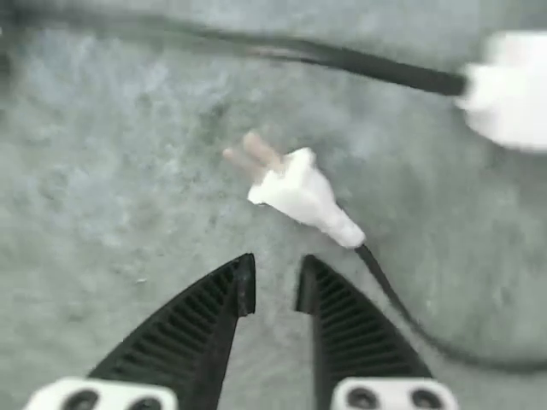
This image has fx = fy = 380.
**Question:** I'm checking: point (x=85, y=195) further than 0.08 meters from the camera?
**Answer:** Yes.

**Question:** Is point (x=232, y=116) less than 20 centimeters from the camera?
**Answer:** Yes.

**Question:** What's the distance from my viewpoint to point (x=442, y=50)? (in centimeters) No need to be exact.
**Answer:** 11 centimeters.

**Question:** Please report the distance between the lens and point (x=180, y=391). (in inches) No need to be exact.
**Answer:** 3 inches.

